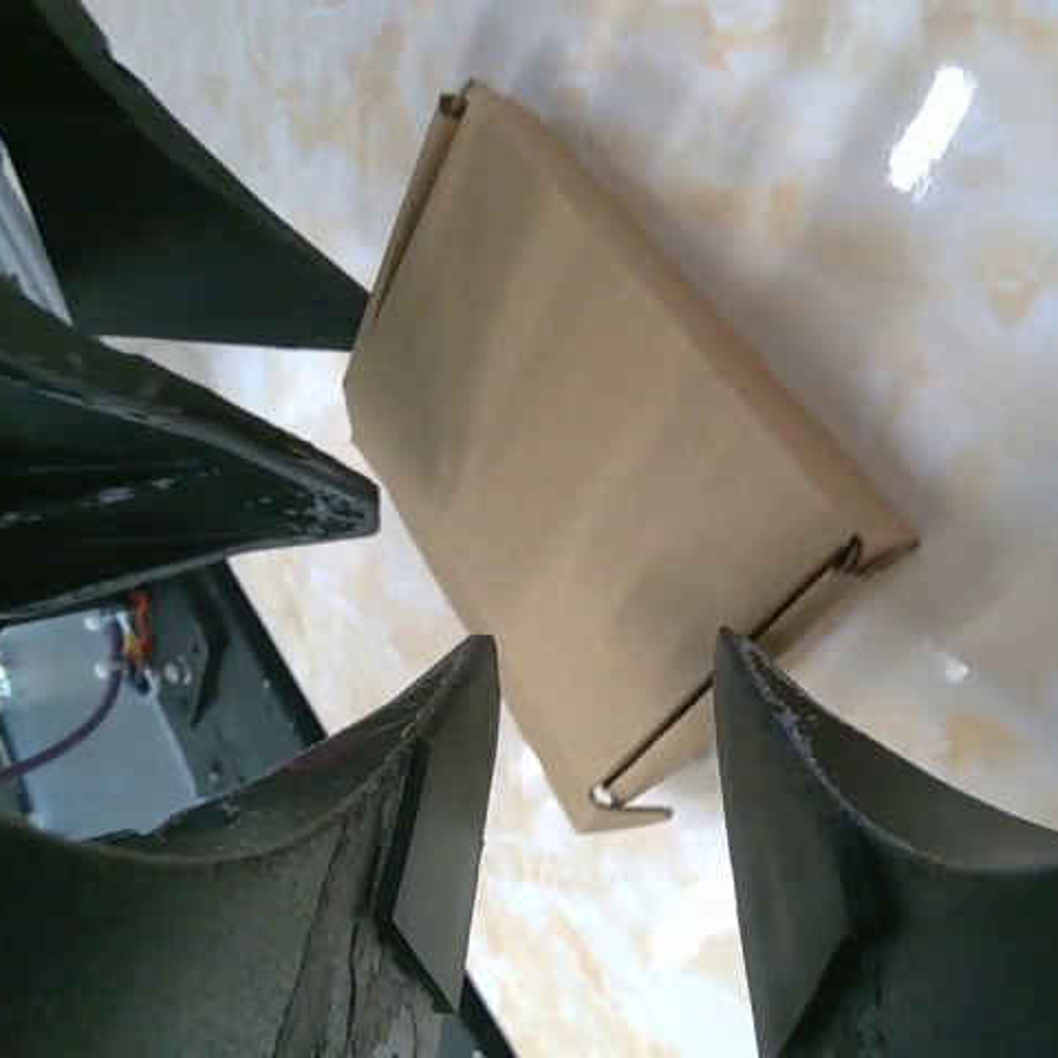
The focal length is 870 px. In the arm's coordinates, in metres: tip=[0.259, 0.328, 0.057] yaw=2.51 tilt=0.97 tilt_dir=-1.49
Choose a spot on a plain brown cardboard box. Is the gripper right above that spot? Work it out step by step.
Plain brown cardboard box: pixel (607, 479)
Going straight down, the gripper lands at: (666, 633)
Error right in the image ≈ -0.016 m
Error up in the image ≈ 0.027 m
Image right, in the arm's axes = (cos(yaw), sin(yaw)) = (cos(2.51), sin(2.51)) = (-0.807, 0.590)
Image up, in the arm's axes = (-sin(yaw), cos(yaw)) = (-0.590, -0.807)
Move = error right × image right + error up × image up = -0.016 × (-0.807, 0.590) + 0.027 × (-0.590, -0.807) = (-0.003, -0.031) m
New position = tip + move = (0.259, 0.328) + (-0.003, -0.031) = (0.256, 0.297) m
Length of the move = √((-0.003)² + (-0.031)²) = 0.031 m
Lined up (within 0.02 m)? 0.031 ≥ 0.02, so no
